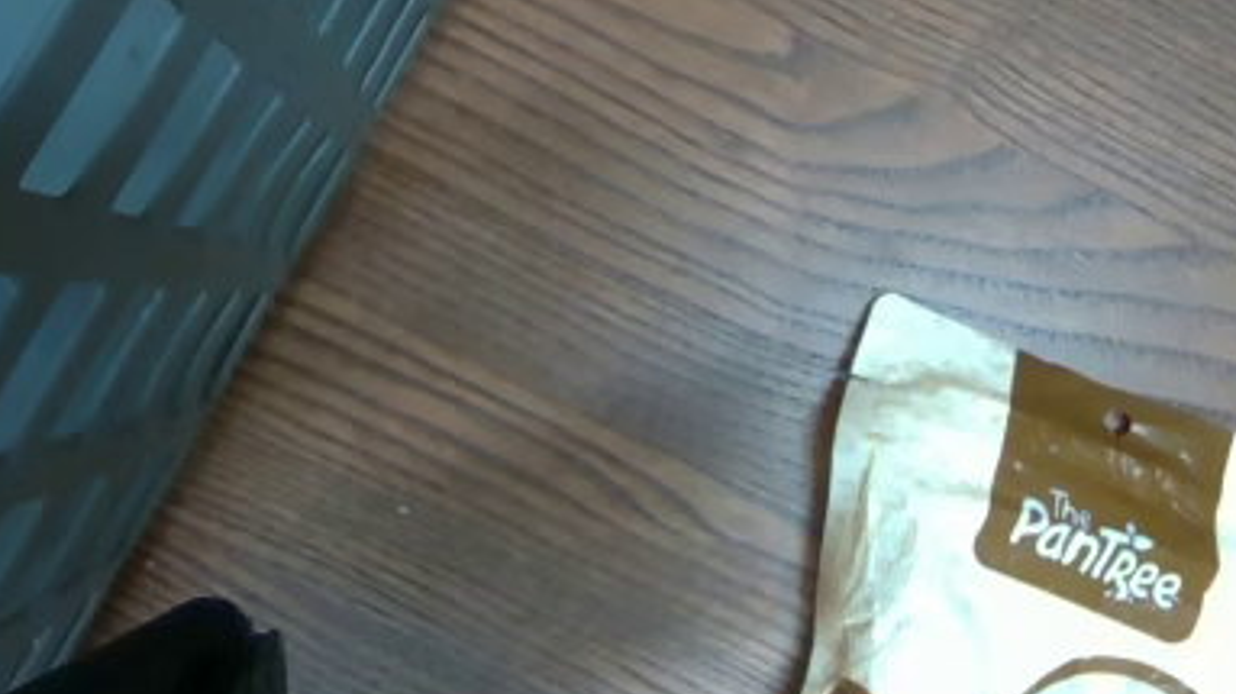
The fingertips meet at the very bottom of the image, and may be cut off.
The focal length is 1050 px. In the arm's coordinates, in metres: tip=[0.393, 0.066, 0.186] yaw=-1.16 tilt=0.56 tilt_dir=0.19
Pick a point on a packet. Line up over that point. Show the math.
Packet: pixel (1092, 550)
Going straight down, the gripper lands at: (670, 478)
Error right in the picture ≈ 0.110 m
Error up in the picture ≈ -0.017 m
Picture right, in the arm's axes = (cos(yaw), sin(yaw)) = (cos(-1.16), sin(-1.16)) = (0.399, -0.917)
Picture up, in the arm's axes = (-sin(yaw), cos(yaw)) = (0.917, 0.399)
Move = error right × picture right + error up × picture up = 0.110 × (0.399, -0.917) + (-0.017) × (0.917, 0.399) = (0.028, -0.108) m
Target = tip + move = (0.393, 0.066) + (0.028, -0.108) = (0.421, -0.042) m
Length of the move = √(0.028² + (-0.108)²) = 0.112 m
Lined up before moving (within 0.02 m)? 0.112 ≥ 0.02, so no
